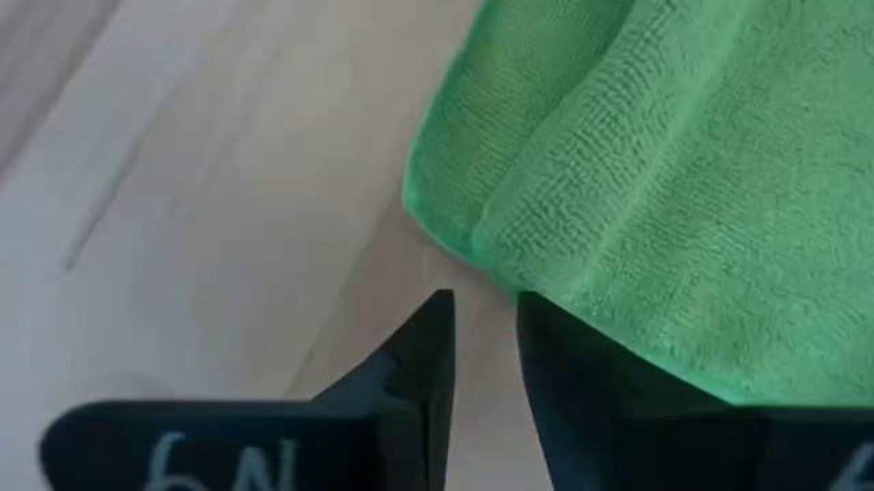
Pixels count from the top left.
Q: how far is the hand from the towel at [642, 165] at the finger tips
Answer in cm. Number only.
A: 6.1
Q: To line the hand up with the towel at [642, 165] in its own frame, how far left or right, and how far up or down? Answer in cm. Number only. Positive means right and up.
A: [4.6, 3.4]
